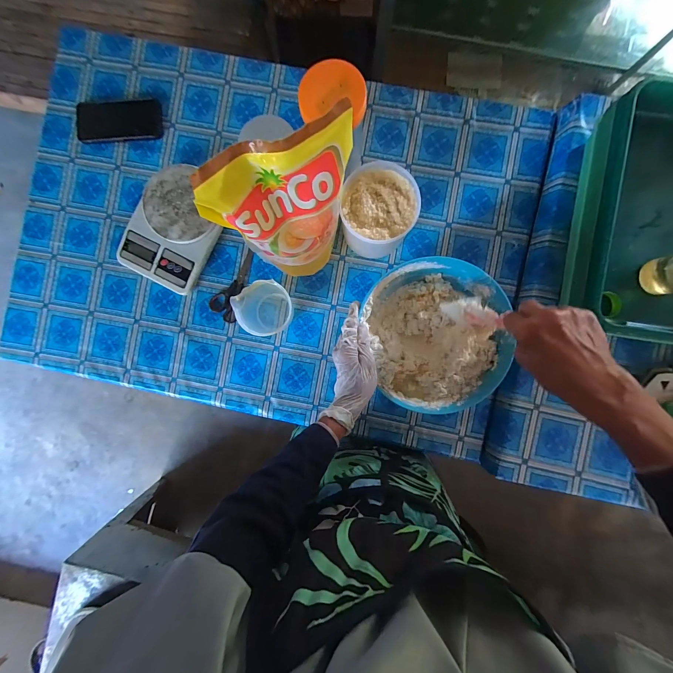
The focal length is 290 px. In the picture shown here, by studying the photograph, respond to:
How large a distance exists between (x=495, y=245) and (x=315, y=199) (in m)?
0.38

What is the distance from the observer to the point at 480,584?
20.6cm

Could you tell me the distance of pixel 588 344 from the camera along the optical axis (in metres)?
0.28

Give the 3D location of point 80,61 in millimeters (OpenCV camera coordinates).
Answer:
(-503, -538, 569)

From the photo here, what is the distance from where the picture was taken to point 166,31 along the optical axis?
83.4cm

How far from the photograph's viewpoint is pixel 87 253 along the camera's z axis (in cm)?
57.7

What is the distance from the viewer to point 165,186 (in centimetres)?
53.5

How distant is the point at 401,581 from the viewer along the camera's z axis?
0.651 ft

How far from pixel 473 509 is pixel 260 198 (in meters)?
1.54

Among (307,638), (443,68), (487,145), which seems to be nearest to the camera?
(307,638)

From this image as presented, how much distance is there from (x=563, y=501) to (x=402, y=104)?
1.62m

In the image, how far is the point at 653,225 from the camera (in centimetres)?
45.1

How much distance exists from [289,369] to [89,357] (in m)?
0.40

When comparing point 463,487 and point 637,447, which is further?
point 463,487

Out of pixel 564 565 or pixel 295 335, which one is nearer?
pixel 295 335

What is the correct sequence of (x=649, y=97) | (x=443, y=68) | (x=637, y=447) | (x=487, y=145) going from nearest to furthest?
(x=637, y=447) < (x=649, y=97) < (x=487, y=145) < (x=443, y=68)

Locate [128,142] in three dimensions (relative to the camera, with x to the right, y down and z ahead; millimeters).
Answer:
(-408, -379, 568)

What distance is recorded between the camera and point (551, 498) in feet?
4.22

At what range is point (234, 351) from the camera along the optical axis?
57.2cm

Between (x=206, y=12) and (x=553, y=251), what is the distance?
3.717 feet

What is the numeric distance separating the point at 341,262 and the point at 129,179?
1.470 feet

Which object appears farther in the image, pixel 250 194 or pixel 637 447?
pixel 250 194

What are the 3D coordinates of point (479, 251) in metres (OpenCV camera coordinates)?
(0.272, -0.163, 0.554)
